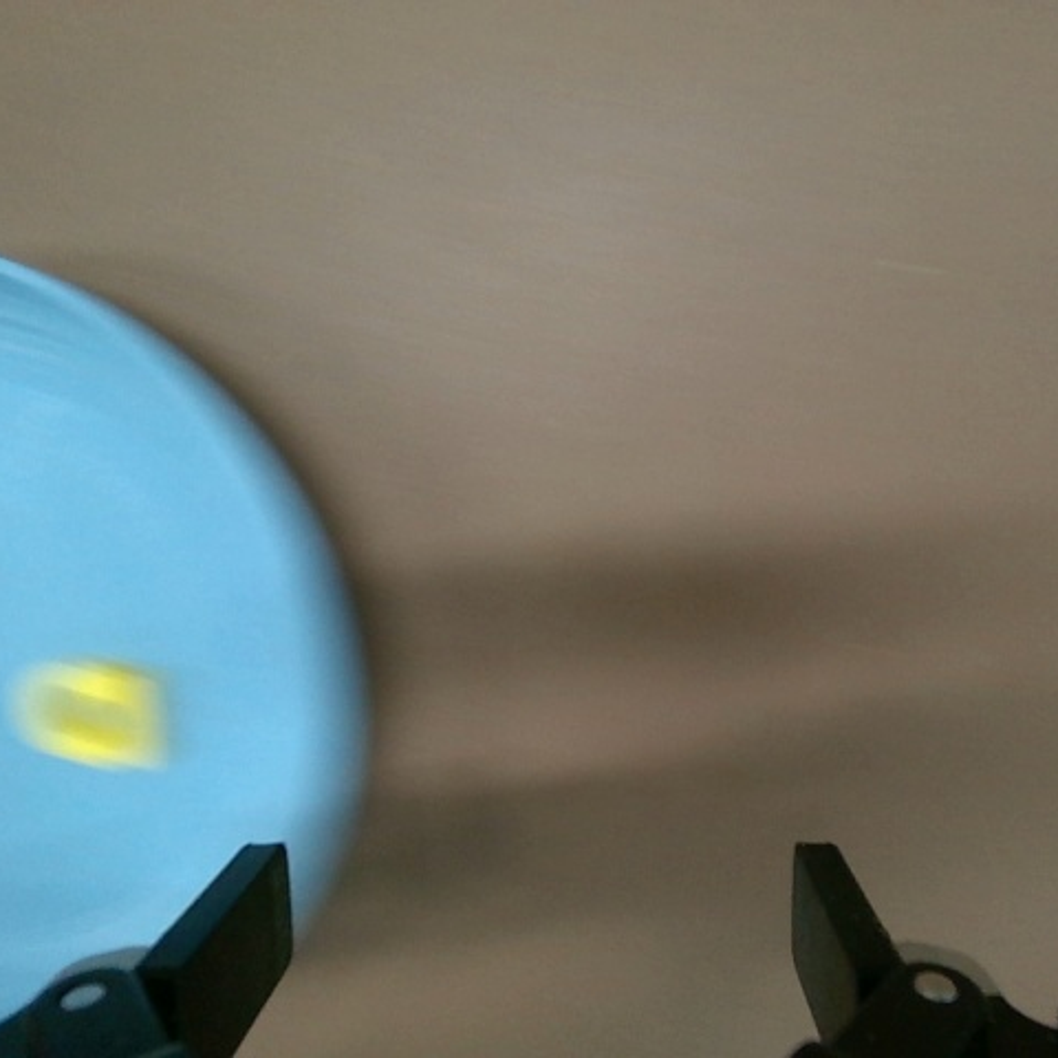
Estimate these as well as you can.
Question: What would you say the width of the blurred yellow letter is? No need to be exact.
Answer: 3 centimetres.

